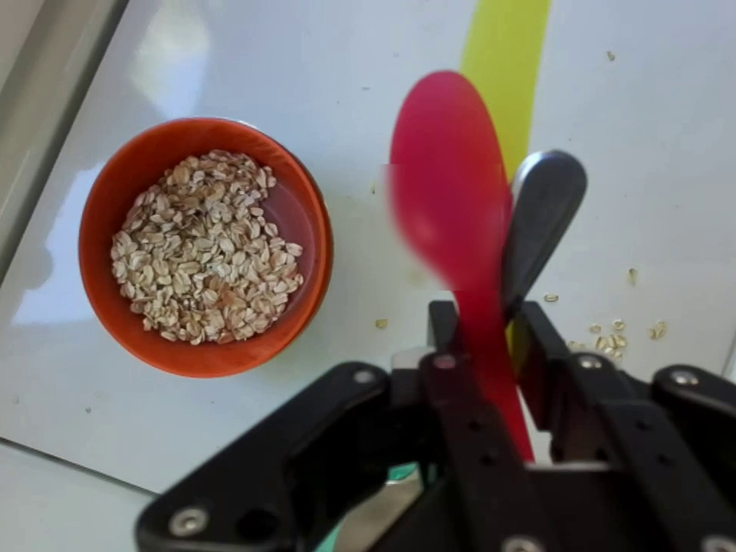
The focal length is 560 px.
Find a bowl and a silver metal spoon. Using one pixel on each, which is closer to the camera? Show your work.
Bowl: at (205, 245), depth ≈ 29.5 cm
Silver metal spoon: at (547, 207), depth ≈ 15.7 cm
Compare the depths: 15.7 < 29.5
Closer to the camera: silver metal spoon
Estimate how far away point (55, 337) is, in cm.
32.5
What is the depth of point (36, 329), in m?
0.324
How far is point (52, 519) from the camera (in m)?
0.327
